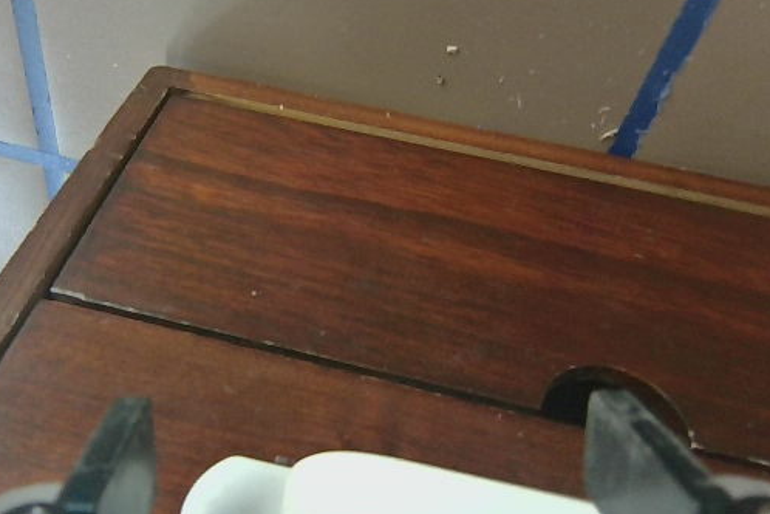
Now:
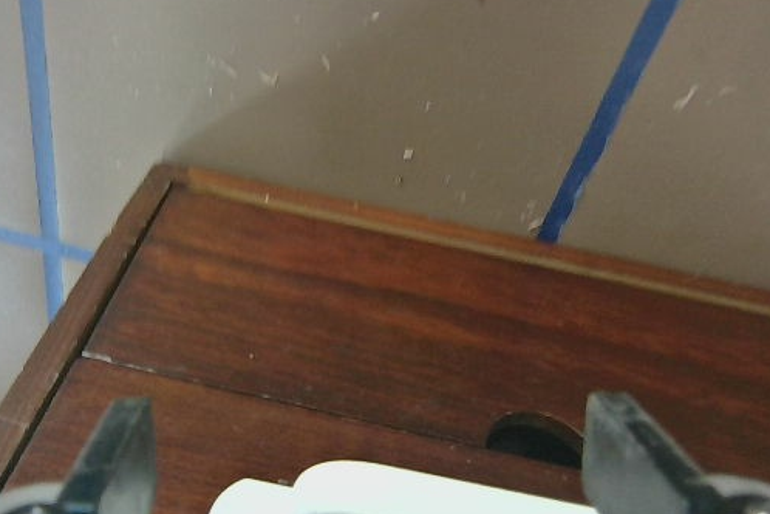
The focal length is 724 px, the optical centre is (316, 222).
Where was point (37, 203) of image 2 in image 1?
[30, 113]
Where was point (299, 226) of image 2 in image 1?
[320, 138]
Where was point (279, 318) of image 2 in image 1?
[289, 247]
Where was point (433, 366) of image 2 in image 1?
[477, 308]
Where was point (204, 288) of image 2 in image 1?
[202, 211]
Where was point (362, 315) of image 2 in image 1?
[391, 244]
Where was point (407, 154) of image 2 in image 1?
[451, 49]
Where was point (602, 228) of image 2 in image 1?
[693, 140]
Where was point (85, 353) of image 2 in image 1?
[54, 289]
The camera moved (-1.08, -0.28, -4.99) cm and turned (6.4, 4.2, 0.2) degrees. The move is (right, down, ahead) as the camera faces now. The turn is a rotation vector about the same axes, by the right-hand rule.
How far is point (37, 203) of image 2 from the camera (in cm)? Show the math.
Match in image 1: (30, 113)
Lens distortion: small
Without the rotation = (30, 113) rotated by (-6.4, -4.2, -0.2) degrees = (-30, 194)
Shift in x = -30 - 37 = -67 px
Pixels from centre = -30 - 316 = -346 px
Depth = (focal length × move right - pixels from centre × move ahead) / shift = (724 × (-1.08) - (-346) × (-4.99)) / (-67) = (-781.92 - 1726.54) / (-67) = -2508.46 / (-67) = 37.4 cm
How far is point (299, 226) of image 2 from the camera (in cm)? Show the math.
Match in image 1: (320, 138)
Lens distortion: small
Without the rotation = (320, 138) rotated by (-6.4, -4.2, -0.2) degrees = (267, 219)
Shift in x = 267 - 299 = -32 px
Pixels from centre = 267 - 316 = -49 px
Depth = (focal length × move right - pixels from centre × move ahead) / shift = (724 × (-1.08) - (-49) × (-4.99)) / (-32) = (-781.92 - 244.51) / (-32) = -1026.43 / (-32) = 32.1 cm
